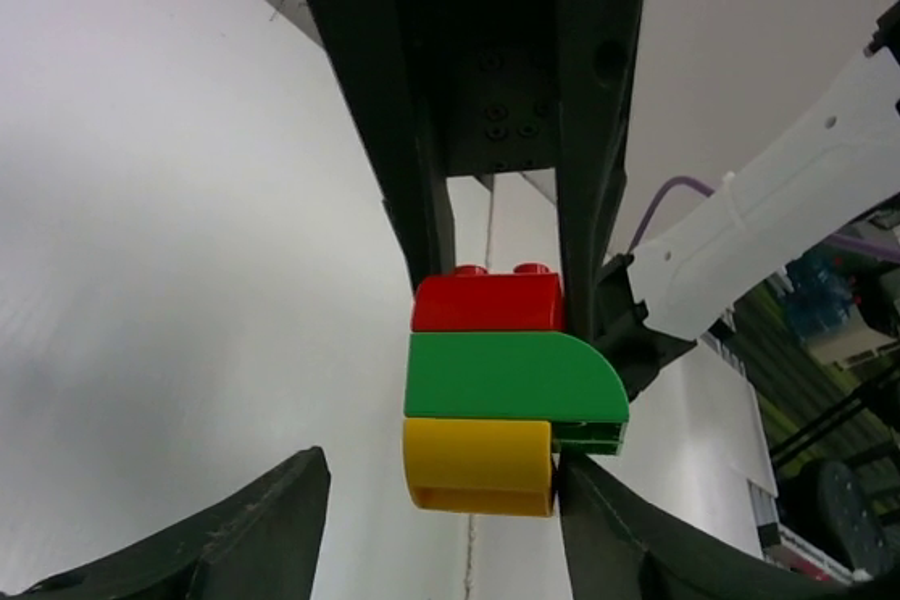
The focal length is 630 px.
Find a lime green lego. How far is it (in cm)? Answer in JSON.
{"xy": [537, 375], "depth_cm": 13.3}
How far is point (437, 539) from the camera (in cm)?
43.9
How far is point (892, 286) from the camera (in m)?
3.351
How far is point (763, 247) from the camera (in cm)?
37.7
